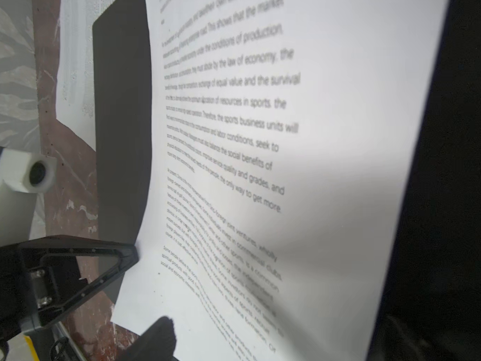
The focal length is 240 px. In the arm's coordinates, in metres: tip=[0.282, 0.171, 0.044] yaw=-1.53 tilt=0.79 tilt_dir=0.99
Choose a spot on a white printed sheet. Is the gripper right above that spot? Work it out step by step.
White printed sheet: at (311, 163)
Spot straight below the gripper: (309, 300)
Error right in the picture: about 0.015 m
Error up in the picture: about 0.061 m
Picture right, in the arm's axes = (cos(yaw), sin(yaw)) = (cos(-1.53), sin(-1.53)) = (0.041, -0.999)
Picture up, in the arm's axes = (-sin(yaw), cos(yaw)) = (0.999, 0.041)
Move = error right * picture right + error up * picture up = 0.015 * (0.041, -0.999) + 0.061 * (0.999, 0.041) = (0.062, -0.012) m
Goal = tip + move = (0.282, 0.171) + (0.062, -0.012) = (0.344, 0.159) m
Distance to move = sqrt(0.062^2 + (-0.012)^2) = 0.063 m
Lined up (within 0.02 m)? 0.063 >= 0.02, so no
